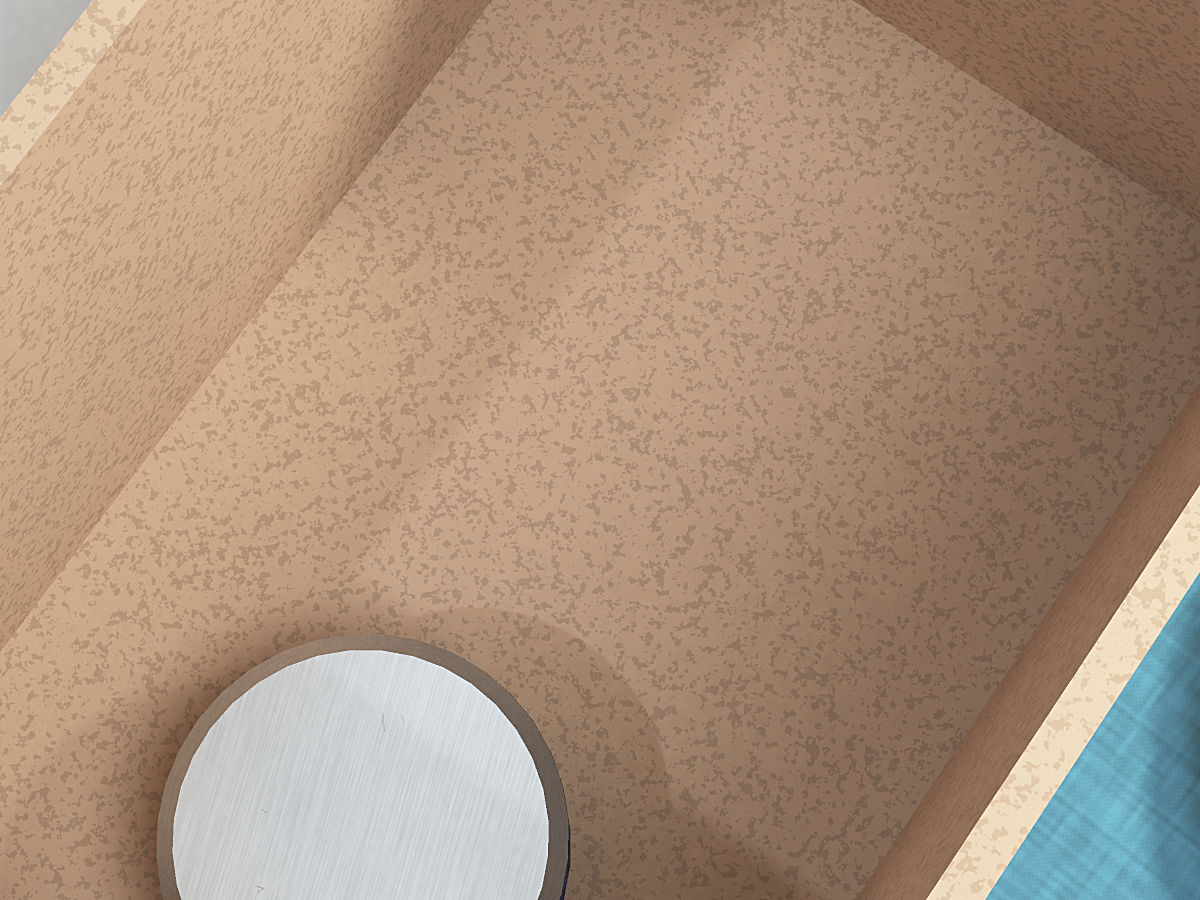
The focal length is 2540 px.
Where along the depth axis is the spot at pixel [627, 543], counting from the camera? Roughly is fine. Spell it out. fifty-seven centimetres
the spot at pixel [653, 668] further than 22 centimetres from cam yep
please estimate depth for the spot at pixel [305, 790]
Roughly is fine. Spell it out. fifty-two centimetres
